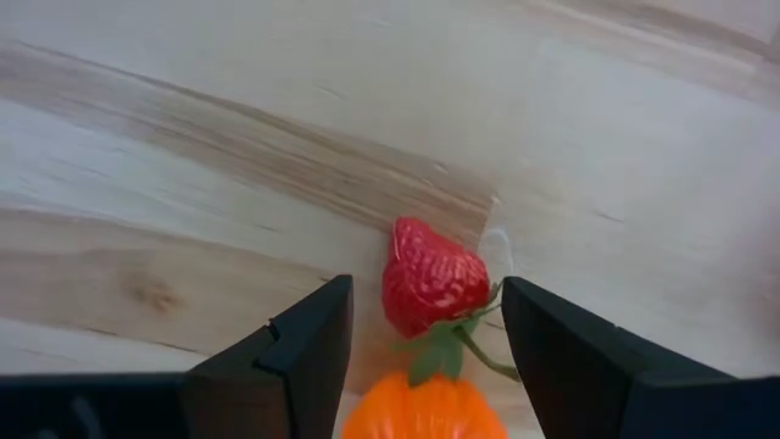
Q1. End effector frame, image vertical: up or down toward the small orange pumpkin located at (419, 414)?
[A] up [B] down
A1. [B] down

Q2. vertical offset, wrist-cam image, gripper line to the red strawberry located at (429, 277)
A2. Up by 0.2 cm.

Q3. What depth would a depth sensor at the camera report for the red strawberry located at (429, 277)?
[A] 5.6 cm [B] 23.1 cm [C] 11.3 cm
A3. [C] 11.3 cm

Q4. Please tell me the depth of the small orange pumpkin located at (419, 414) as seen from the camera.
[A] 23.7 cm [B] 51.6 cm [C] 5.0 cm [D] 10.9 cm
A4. [D] 10.9 cm

